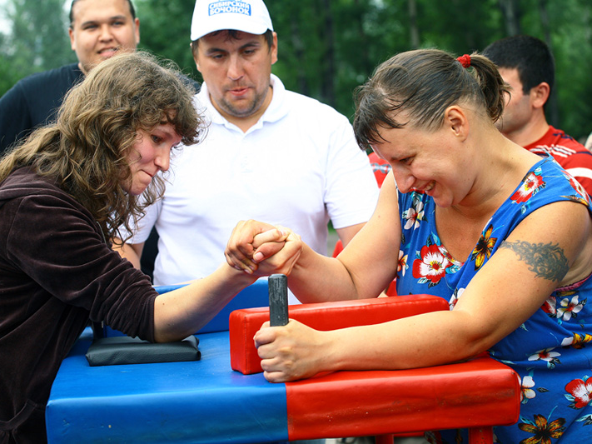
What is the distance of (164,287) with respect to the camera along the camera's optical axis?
7.48ft

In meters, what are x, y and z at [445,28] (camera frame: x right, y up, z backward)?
(5.82, 7.50, -25.53)

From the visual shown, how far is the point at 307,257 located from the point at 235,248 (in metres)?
0.41

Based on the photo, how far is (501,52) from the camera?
365cm

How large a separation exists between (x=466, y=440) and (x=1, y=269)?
140 centimetres

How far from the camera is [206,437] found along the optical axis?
1.42 m

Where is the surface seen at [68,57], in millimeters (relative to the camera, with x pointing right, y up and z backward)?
(-20165, 14623, -58249)

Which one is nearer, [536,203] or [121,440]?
[121,440]

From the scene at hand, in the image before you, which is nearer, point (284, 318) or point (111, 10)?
point (284, 318)

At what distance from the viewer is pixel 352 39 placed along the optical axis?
2724cm

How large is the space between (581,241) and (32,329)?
1509 millimetres

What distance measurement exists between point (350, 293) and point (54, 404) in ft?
4.08

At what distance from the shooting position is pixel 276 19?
2415 centimetres

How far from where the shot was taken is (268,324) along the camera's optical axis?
1.62 m

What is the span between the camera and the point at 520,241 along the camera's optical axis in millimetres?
1774

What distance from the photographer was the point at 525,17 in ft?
86.0

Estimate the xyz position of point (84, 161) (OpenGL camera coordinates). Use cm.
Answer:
(-62, 18, -191)

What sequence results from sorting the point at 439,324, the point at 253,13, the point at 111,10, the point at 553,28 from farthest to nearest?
the point at 553,28 → the point at 111,10 → the point at 253,13 → the point at 439,324

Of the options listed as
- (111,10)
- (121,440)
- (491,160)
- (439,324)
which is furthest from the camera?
(111,10)

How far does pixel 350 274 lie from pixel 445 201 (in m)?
0.54

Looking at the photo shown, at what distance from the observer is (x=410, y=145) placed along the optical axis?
1.93m

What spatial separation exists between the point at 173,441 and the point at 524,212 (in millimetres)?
1105

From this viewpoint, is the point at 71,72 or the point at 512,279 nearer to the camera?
the point at 512,279
